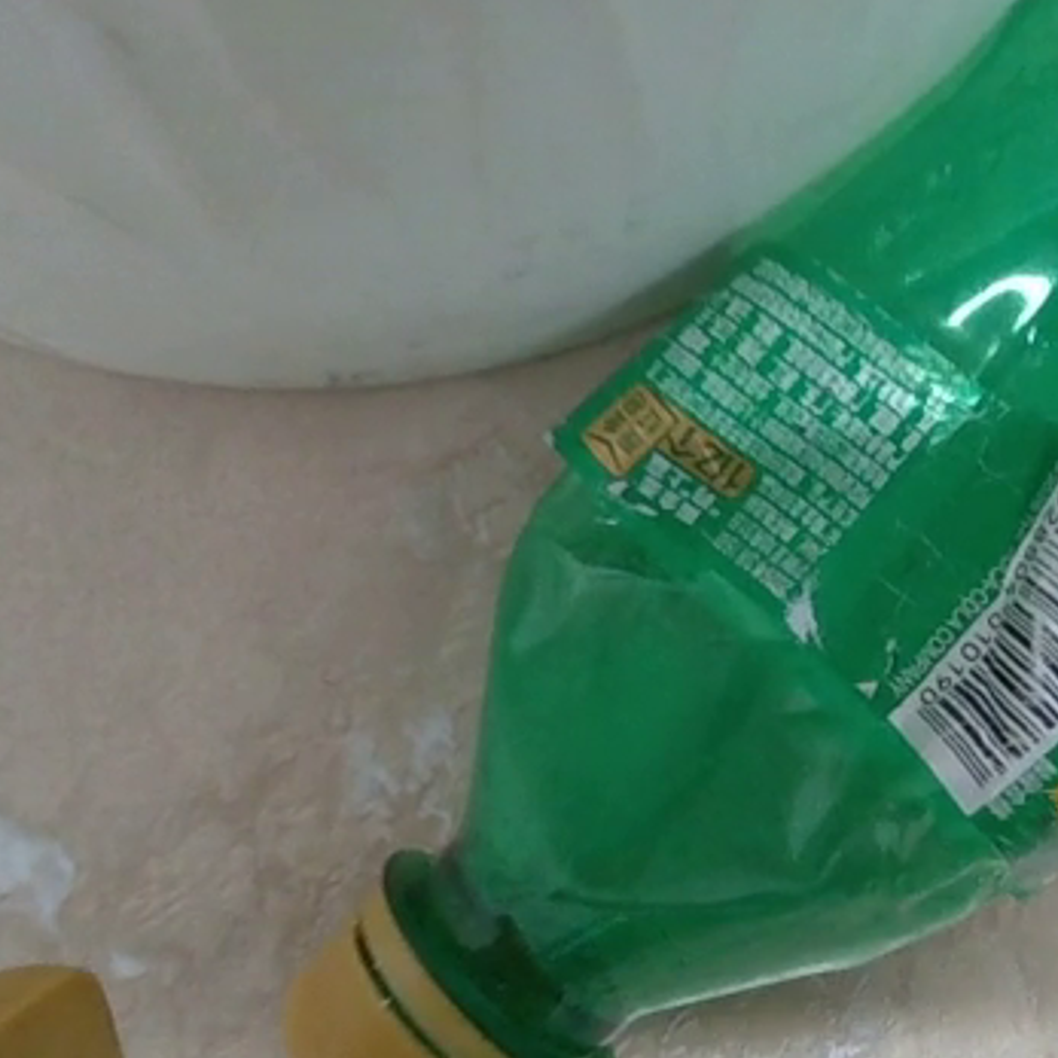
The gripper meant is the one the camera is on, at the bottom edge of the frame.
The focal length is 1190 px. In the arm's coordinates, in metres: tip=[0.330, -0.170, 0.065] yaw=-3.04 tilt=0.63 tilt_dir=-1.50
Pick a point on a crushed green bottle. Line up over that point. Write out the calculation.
Crushed green bottle: pixel (995, 583)
Going straight down, the gripper lands at: (682, 977)
Gap right in the image ~ 0.027 m
Gap up in the image ~ 0.034 m
Image right, in the arm's axes = (cos(yaw), sin(yaw)) = (cos(-3.04), sin(-3.04)) = (-0.995, -0.101)
Image up, in the arm's axes = (-sin(yaw), cos(yaw)) = (0.101, -0.995)
Move = gap right * image right + gap up * image up = 0.027 * (-0.995, -0.101) + 0.034 * (0.101, -0.995) = (-0.023, -0.037) m
Target = tip + move = (0.330, -0.170) + (-0.023, -0.037) = (0.307, -0.207) m
Length of the move = sqrt((-0.023)**2 + (-0.037)**2) = 0.044 m
Lined up to begin with (within 0.02 m)? 0.044 >= 0.02, so no
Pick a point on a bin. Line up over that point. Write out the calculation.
Bin: pixel (324, 96)
Going straight down, the gripper lands at: (682, 977)
Gap right in the image ~ -0.024 m
Gap up in the image ~ 0.060 m
Image right, in the arm's axes = (cos(yaw), sin(yaw)) = (cos(-3.04), sin(-3.04)) = (-0.995, -0.101)
Image up, in the arm's axes = (-sin(yaw), cos(yaw)) = (0.101, -0.995)
Move = gap right * image right + gap up * image up = -0.024 * (-0.995, -0.101) + 0.060 * (0.101, -0.995) = (0.030, -0.057) m
Target = tip + move = (0.330, -0.170) + (0.030, -0.057) = (0.360, -0.227) m
Length of the move = sqrt(0.030**2 + (-0.057)**2) = 0.064 m
Lined up to begin with (within 0.02 m)? 0.064 >= 0.02, so no
